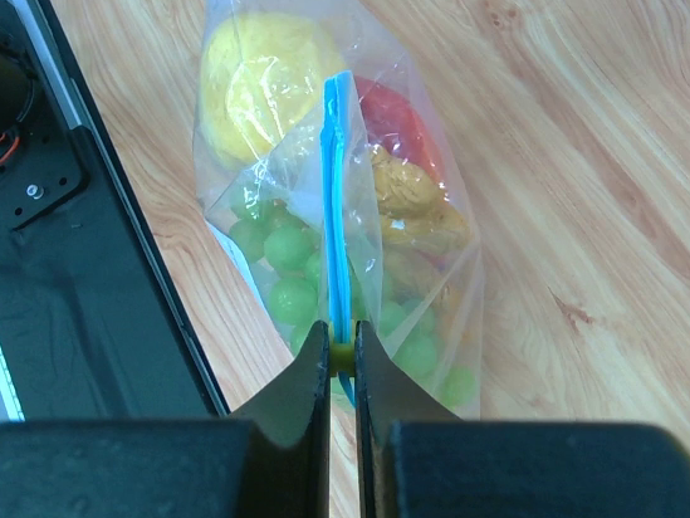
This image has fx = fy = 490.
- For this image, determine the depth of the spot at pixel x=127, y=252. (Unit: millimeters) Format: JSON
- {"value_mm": 332}
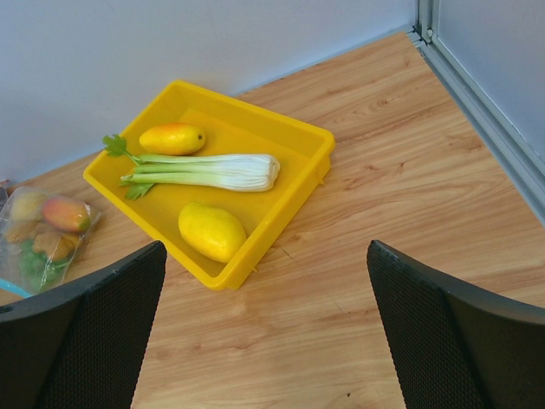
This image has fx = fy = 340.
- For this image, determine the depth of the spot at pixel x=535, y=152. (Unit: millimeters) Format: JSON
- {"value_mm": 395}
